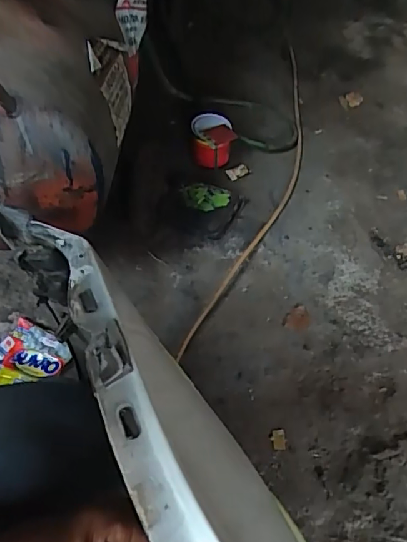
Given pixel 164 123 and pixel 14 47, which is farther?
pixel 164 123

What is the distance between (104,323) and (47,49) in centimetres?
40.1

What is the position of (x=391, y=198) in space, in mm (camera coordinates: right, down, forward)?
(356, -137, 905)

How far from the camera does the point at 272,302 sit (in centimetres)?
77.9

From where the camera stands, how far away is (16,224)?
9.89 inches

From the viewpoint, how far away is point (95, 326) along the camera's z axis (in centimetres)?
18.8

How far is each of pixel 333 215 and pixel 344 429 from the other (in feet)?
1.230

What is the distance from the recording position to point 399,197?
0.902 metres

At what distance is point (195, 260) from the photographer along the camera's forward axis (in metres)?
0.830

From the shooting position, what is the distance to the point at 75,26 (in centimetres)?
52.4

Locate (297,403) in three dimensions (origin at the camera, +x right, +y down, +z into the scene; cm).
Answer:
(13.2, 18.6, 67.3)

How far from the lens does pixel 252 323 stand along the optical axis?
0.750 m

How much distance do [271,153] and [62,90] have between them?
0.528 m

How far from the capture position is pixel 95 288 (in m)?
0.198

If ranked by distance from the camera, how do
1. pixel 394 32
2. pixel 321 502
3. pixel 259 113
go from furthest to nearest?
pixel 394 32 > pixel 259 113 > pixel 321 502

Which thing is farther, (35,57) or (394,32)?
(394,32)

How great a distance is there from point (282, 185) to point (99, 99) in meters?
0.430

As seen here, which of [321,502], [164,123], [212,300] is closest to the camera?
[321,502]

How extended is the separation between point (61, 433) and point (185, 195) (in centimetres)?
62.3

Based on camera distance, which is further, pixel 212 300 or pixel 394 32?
pixel 394 32

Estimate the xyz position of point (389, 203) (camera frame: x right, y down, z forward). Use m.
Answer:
(0.350, -0.126, 0.900)

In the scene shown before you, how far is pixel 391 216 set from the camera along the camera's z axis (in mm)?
877

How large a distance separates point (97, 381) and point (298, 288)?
2.139ft
